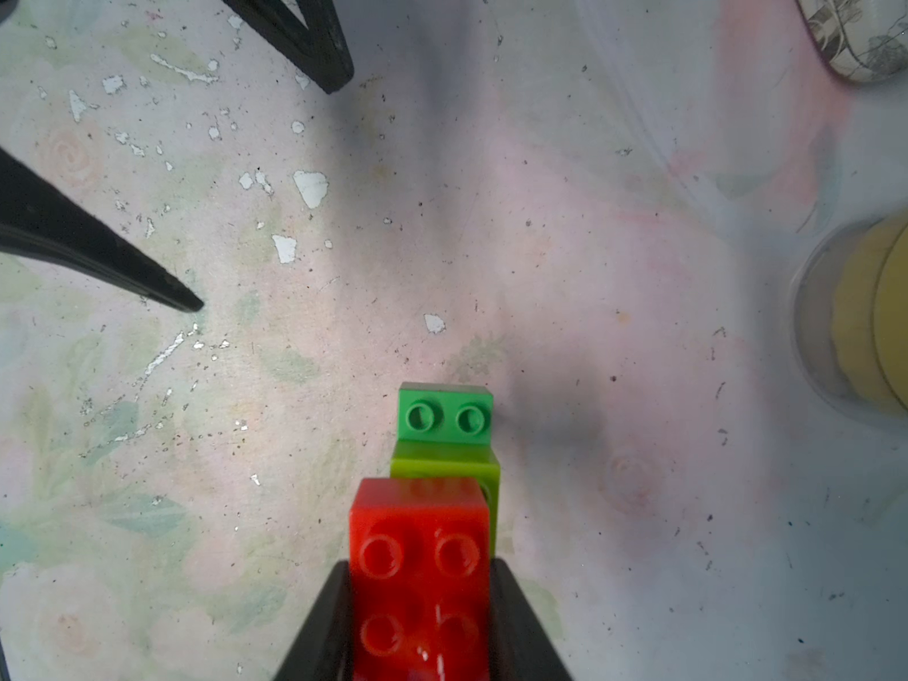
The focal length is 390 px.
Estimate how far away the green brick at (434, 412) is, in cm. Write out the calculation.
Real size ≈ 2.6 cm
Edge pixels: (398, 410), (491, 416)
Size in pixels = sqrt((491 - 398)^2 + (416 - 410)^2) = 93 px
Distance = focal length * real size / size in pixels = 390 * 2.6 / 93 = 10.9 cm
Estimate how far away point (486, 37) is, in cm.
21.8
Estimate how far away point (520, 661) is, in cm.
6.5
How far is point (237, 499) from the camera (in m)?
0.234
